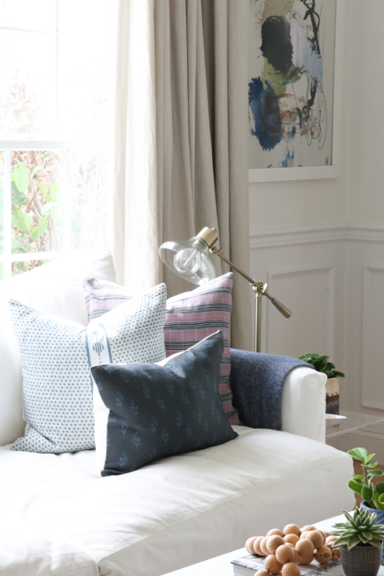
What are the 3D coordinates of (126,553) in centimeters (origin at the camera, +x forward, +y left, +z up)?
(198, 14, -55)

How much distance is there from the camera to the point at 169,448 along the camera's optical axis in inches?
95.2

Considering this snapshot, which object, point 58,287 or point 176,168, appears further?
point 176,168

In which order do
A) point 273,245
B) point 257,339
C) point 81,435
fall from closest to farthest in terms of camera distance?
1. point 81,435
2. point 257,339
3. point 273,245

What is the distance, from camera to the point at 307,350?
177 inches

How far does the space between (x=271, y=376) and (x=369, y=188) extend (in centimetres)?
205

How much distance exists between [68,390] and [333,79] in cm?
250

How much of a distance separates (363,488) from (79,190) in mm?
2124

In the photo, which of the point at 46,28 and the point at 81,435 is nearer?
the point at 81,435

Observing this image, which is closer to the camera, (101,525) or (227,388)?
(101,525)

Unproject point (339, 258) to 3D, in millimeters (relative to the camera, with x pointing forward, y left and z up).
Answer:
(4659, -705, 139)

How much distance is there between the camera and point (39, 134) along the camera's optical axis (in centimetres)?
344

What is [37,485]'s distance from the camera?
2287 millimetres

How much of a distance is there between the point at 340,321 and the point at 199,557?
8.79 feet

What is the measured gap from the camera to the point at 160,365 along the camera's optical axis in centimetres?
251

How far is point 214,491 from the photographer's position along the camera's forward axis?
88.8 inches

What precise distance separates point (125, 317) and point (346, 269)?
2.23 meters

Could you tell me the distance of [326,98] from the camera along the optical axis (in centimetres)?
450

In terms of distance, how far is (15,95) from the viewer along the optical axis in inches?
132

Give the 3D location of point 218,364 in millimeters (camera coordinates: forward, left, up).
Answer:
(2609, -72, -207)

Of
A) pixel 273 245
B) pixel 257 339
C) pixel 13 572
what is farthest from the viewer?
pixel 273 245

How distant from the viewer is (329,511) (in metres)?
2.52

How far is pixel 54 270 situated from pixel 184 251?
41cm
